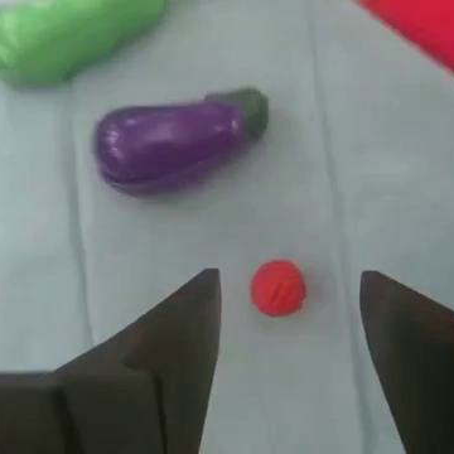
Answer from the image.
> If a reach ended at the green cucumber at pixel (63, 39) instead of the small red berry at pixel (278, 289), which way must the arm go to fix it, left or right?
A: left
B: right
B
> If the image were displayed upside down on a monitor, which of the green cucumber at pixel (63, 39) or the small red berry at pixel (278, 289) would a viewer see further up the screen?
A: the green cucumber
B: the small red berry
B
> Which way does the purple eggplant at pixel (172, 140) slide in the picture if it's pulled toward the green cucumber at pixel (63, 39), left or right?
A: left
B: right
A
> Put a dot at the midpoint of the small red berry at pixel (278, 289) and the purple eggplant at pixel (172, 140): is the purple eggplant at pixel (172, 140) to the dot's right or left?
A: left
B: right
A
